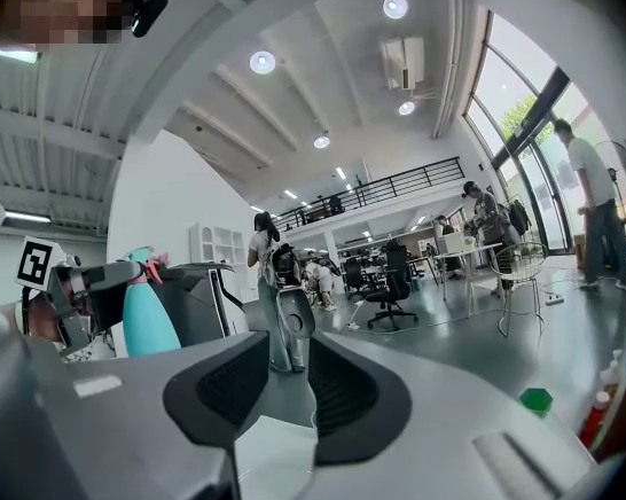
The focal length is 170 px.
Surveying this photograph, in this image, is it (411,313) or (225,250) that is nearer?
(411,313)

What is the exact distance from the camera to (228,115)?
13.599ft

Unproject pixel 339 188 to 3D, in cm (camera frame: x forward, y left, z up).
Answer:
(801.3, -131.3, 290.3)

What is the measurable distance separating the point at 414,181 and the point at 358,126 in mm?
2858

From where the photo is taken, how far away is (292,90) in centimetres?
395.0

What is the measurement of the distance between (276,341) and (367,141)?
6.678 m

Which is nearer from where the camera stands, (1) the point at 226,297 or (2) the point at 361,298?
(1) the point at 226,297

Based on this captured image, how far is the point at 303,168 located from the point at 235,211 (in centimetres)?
434.7

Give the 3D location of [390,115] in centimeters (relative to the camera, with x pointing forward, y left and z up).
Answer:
(492.8, -278.4, 458.1)

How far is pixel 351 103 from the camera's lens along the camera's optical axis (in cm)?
457.0

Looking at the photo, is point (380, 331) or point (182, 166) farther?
point (182, 166)

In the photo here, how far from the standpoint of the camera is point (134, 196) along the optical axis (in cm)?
104.9

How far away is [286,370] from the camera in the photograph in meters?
1.351

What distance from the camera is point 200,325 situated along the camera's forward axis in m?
0.934

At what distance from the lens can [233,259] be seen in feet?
9.092

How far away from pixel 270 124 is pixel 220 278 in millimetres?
5898

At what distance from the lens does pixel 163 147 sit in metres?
1.794
